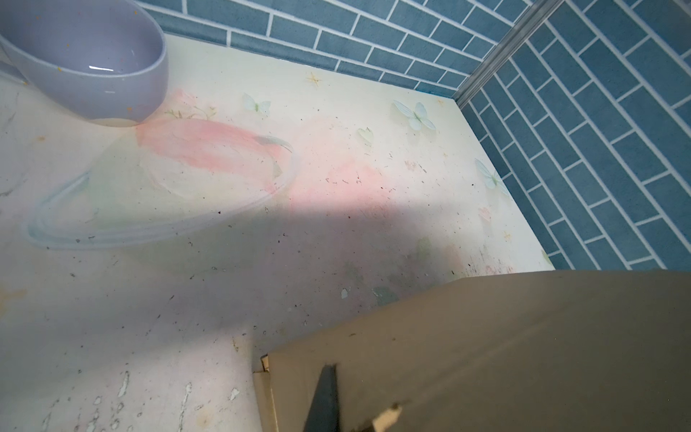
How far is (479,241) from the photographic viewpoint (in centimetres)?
47.1

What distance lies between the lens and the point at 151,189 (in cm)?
25.7

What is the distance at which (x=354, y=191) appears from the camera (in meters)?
0.382

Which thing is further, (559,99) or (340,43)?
(559,99)

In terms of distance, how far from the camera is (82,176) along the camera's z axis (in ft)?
0.775

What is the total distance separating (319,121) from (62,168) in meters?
0.318

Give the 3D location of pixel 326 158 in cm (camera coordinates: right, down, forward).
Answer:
(-1.6, -11.4, 38.5)

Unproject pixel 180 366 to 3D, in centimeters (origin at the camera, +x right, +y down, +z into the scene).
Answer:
(-13.5, 10.5, 21.0)

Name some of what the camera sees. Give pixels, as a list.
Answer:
- cardboard (486, 355)

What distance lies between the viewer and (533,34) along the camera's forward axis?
590mm

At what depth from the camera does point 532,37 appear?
593 millimetres

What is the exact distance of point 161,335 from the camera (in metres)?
0.213

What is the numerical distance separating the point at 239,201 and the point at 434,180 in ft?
1.244

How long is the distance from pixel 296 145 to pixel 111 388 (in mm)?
320

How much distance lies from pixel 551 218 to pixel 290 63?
27.13 inches

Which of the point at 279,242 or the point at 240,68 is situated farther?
the point at 240,68

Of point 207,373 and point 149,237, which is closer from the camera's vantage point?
point 207,373

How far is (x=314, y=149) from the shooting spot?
382 mm
